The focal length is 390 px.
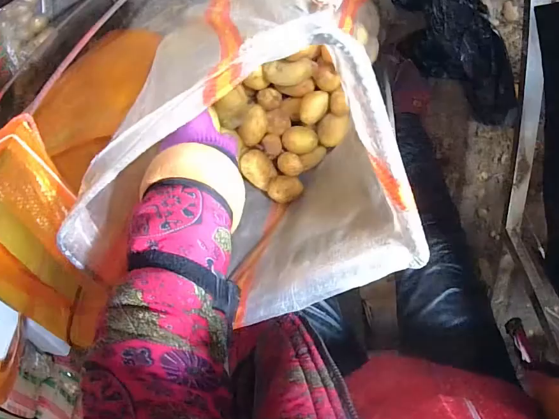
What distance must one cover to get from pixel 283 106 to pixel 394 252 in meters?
0.33

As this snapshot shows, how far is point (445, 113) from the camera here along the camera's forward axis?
848 millimetres

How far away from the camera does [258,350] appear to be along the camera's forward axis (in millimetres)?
409

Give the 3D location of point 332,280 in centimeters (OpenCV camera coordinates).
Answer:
(4.4, 6.0, 32.8)

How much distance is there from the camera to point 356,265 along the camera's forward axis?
1.018ft

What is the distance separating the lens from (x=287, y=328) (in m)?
0.38

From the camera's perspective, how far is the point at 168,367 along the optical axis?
245 mm

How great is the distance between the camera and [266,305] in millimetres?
374

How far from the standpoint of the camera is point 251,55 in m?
0.22

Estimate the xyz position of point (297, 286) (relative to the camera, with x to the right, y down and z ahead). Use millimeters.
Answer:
(15, 70, 352)

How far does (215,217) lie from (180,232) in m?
0.04

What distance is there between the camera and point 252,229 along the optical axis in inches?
21.00

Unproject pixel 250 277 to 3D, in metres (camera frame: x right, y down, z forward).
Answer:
(-0.032, 0.072, 0.421)

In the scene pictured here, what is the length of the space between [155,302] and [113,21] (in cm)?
76.1

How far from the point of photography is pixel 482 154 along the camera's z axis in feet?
3.08
